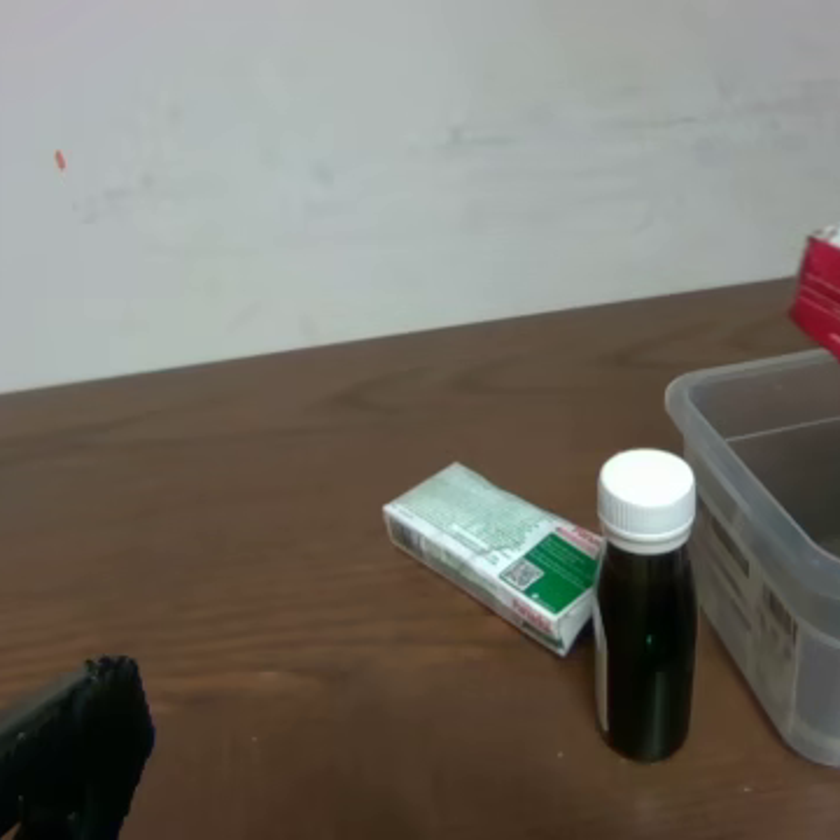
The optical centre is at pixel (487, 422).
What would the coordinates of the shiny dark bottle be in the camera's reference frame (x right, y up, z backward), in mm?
(47, -20, -228)
